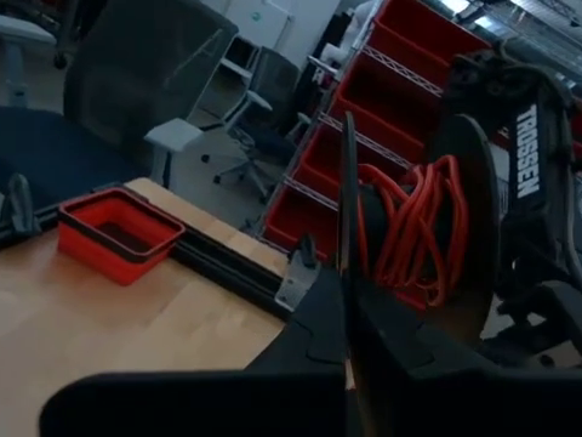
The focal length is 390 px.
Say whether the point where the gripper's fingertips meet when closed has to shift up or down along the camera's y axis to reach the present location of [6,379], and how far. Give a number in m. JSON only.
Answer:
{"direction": "down", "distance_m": 0.105}

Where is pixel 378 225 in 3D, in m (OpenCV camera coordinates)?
(0.032, 0.002, 0.140)

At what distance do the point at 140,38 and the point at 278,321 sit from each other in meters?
1.182

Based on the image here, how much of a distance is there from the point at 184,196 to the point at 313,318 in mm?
2557

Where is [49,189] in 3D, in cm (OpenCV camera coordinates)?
(-59.6, -7.0, 99.6)

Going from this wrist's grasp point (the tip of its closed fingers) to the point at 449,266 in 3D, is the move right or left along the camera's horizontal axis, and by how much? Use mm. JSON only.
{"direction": "right", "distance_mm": 40}

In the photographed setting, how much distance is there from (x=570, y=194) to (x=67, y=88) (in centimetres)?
155.7

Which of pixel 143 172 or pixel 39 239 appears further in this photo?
pixel 143 172

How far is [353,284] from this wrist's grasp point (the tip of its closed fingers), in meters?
0.016

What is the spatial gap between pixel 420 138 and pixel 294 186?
61.8cm

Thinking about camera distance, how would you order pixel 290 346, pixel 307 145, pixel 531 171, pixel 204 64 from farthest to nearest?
pixel 307 145
pixel 204 64
pixel 531 171
pixel 290 346

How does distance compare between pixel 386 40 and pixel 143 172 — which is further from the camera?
pixel 386 40

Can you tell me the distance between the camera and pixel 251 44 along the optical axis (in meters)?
4.234

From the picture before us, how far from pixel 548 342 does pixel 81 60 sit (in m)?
1.577

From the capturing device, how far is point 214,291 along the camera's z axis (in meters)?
0.532

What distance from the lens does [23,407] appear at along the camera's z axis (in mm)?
301

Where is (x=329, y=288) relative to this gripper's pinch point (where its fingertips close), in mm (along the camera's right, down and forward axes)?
(-7, -4, -18)

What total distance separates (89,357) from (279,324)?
0.243m

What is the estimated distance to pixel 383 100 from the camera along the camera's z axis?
177.4cm

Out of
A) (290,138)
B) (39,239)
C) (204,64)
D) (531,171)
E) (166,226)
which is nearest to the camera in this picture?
(531,171)

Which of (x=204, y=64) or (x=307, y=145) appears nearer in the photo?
(x=204, y=64)

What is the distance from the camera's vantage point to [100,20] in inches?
52.70

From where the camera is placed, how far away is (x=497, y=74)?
37.7 cm

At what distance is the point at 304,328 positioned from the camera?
0.071 metres

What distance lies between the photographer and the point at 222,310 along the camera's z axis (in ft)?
1.665

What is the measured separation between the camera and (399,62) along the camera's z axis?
5.357 feet

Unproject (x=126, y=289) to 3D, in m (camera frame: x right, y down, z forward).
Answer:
(-0.188, 0.082, 0.460)
